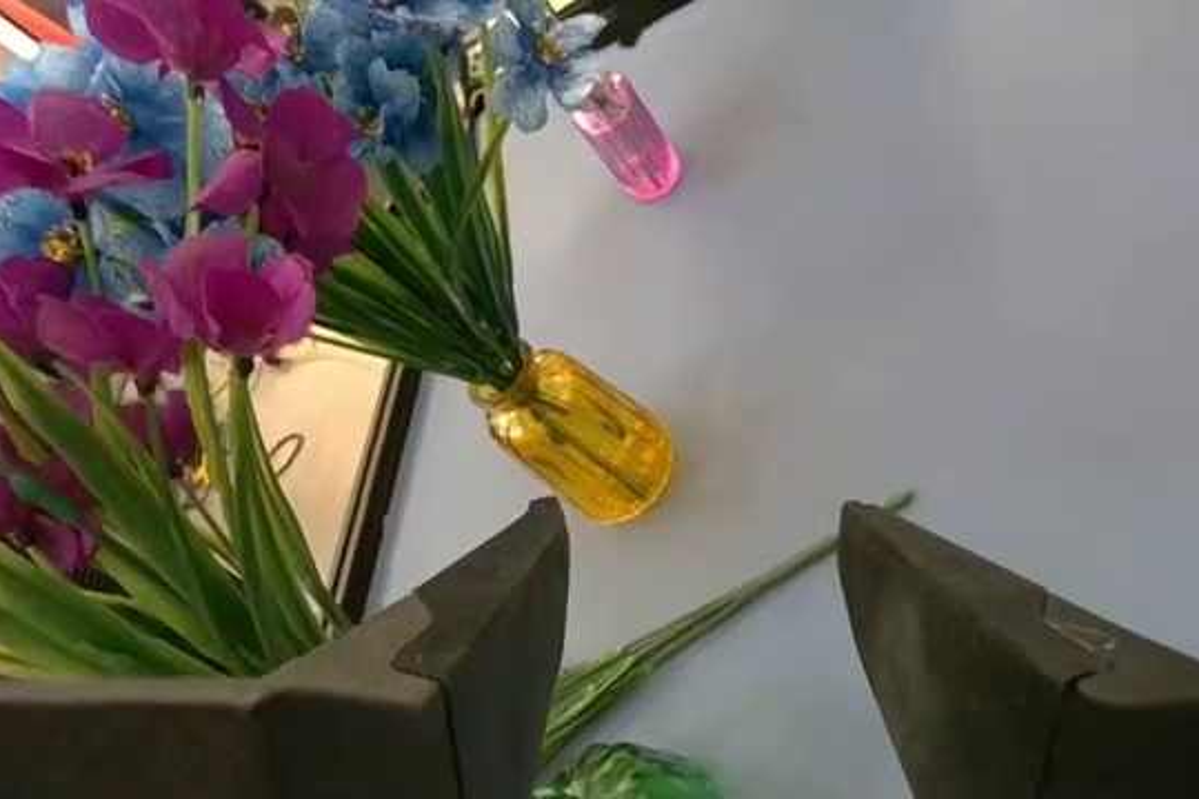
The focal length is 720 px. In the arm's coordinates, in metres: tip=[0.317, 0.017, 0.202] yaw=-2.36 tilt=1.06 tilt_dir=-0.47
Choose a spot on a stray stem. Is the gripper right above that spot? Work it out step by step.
Stray stem: at (736, 604)
Going straight down, the gripper lands at: (958, 755)
Offset right in the image ≈ -0.078 m
Offset up in the image ≈ 0.069 m
Image right, in the arm's axes = (cos(yaw), sin(yaw)) = (cos(-2.36), sin(-2.36)) = (-0.710, -0.704)
Image up, in the arm's axes = (-sin(yaw), cos(yaw)) = (0.704, -0.710)
Move = offset right * image right + offset up * image up = -0.078 * (-0.710, -0.704) + 0.069 * (0.704, -0.710) = (0.104, 0.006) m
Goal = tip + move = (0.317, 0.017) + (0.104, 0.006) = (0.421, 0.023) m
Distance to move = sqrt(0.104^2 + 0.006^2) = 0.104 m
Lined up (within 0.02 m)? 0.104 >= 0.02, so no
